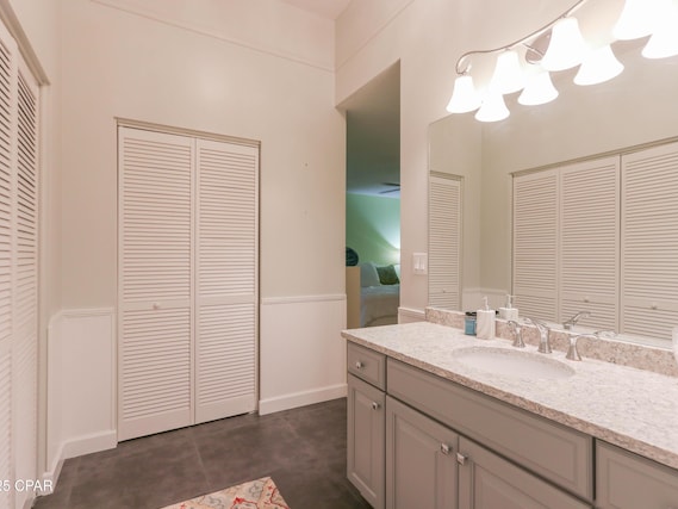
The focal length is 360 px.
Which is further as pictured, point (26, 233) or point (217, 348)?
point (217, 348)

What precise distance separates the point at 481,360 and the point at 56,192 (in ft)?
8.27

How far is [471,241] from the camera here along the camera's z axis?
6.35 ft

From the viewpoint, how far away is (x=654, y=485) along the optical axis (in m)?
0.73

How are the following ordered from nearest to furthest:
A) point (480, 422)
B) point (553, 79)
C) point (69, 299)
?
1. point (480, 422)
2. point (553, 79)
3. point (69, 299)

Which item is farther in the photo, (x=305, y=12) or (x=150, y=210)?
(x=305, y=12)

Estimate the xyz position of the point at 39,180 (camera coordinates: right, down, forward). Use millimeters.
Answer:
(-1568, -388, 1920)

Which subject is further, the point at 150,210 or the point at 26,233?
the point at 150,210

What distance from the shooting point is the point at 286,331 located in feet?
9.91

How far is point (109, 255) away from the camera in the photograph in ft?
7.89

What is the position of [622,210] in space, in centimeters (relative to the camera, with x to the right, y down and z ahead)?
(104, -16, 129)

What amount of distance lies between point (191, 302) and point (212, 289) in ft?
0.58

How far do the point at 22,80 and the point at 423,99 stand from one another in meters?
2.05

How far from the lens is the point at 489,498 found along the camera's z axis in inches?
43.1

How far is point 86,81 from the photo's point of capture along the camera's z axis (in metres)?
2.34

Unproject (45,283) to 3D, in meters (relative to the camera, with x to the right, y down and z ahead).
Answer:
(-1.53, 0.15, 1.91)

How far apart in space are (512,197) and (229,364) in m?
2.33

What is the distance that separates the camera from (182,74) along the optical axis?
2.63 metres

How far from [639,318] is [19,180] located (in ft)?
8.46

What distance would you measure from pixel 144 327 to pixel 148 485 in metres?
0.99

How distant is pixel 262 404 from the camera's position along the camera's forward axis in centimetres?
290

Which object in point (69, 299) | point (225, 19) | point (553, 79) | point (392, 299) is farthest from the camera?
point (392, 299)

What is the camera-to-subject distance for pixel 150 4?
2.51 meters
